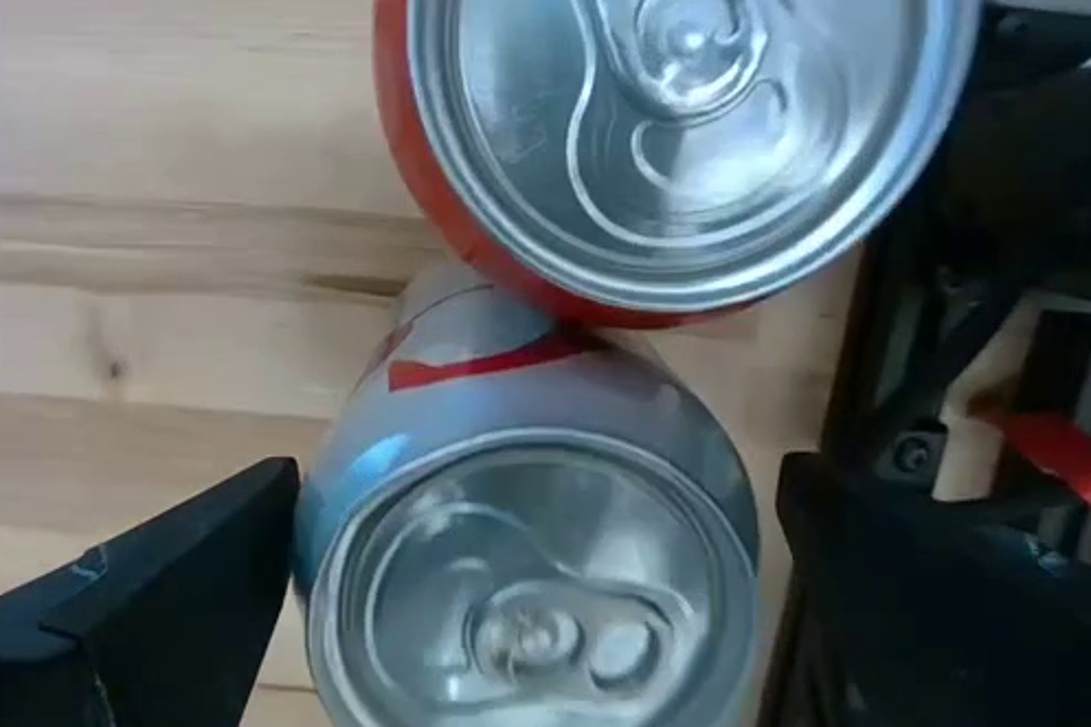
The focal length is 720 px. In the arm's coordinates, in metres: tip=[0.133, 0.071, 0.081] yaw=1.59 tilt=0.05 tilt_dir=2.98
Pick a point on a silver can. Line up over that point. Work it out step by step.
Silver can: pixel (527, 585)
Going straight down, the gripper lands at: (557, 495)
Offset right in the picture ≈ -0.007 m
Offset up in the picture ≈ 0.002 m
Picture right, in the arm's axes = (cos(yaw), sin(yaw)) = (cos(1.59), sin(1.59)) = (-0.019, 1.000)
Picture up, in the arm's axes = (-sin(yaw), cos(yaw)) = (-1.000, -0.019)
Move = offset right × picture right + offset up × picture up = -0.007 × (-0.019, 1.000) + 0.002 × (-1.000, -0.019) = (-0.002, -0.007) m
Target = tip + move = (0.133, 0.071) + (-0.002, -0.007) = (0.131, 0.064) m
Distance to move = √((-0.002)² + (-0.007)²) = 0.007 m
Lined up to begin with (within 0.02 m)? 0.007 < 0.02, so yes
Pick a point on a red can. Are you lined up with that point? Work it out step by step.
Red can: pixel (672, 132)
Going straight down, the gripper lands at: (557, 495)
Offset right in the picture ≈ 0.007 m
Offset up in the picture ≈ 0.052 m
Picture right, in the arm's axes = (cos(yaw), sin(yaw)) = (cos(1.59), sin(1.59)) = (-0.019, 1.000)
Picture up, in the arm's axes = (-sin(yaw), cos(yaw)) = (-1.000, -0.019)
Move = offset right × picture right + offset up × picture up = 0.007 × (-0.019, 1.000) + 0.052 × (-1.000, -0.019) = (-0.052, 0.006) m
Target = tip + move = (0.133, 0.071) + (-0.052, 0.006) = (0.081, 0.077) m
Distance to move = √((-0.052)² + 0.006²) = 0.052 m
Lined up (within 0.02 m)? 0.052 ≥ 0.02, so no
